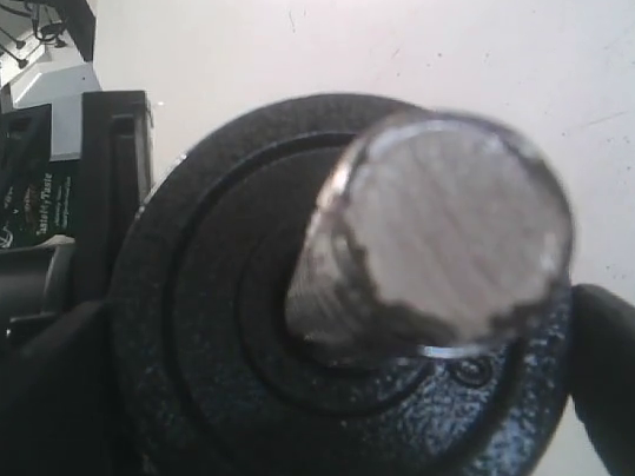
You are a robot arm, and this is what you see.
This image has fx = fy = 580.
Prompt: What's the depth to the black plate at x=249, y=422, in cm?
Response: 9.6

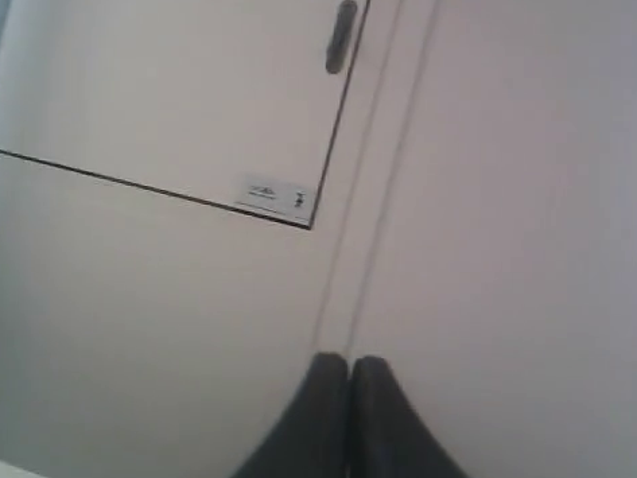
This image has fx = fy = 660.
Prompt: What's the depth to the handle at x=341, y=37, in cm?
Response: 96.5

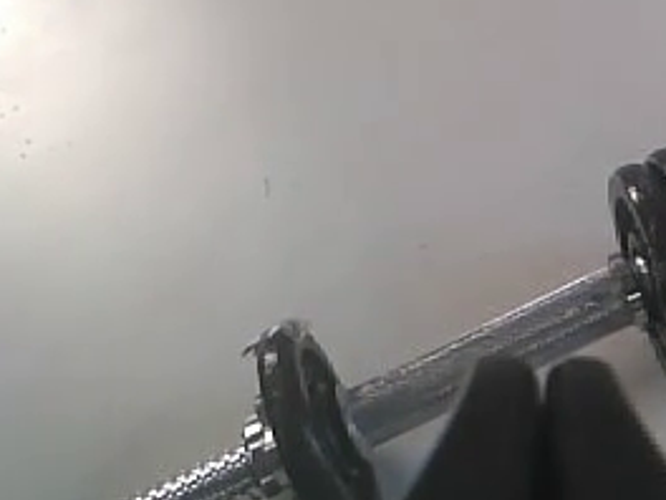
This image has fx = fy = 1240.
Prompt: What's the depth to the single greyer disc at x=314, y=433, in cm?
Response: 49.3

